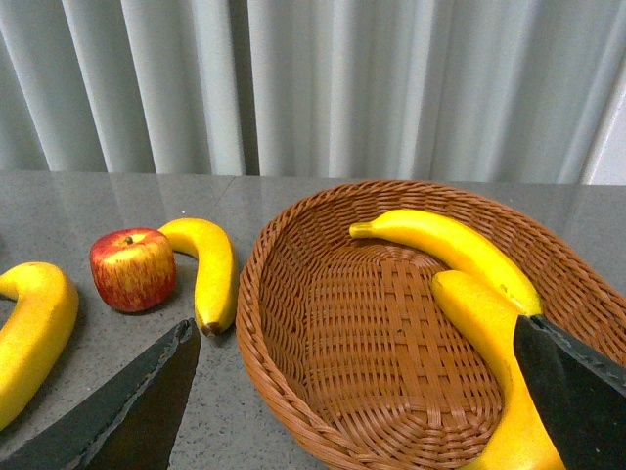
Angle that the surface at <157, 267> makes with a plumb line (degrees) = 16
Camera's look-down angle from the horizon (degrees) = 29
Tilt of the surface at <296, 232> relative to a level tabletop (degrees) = 72
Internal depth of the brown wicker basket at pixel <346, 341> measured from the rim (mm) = 58
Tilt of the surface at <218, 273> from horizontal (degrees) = 5
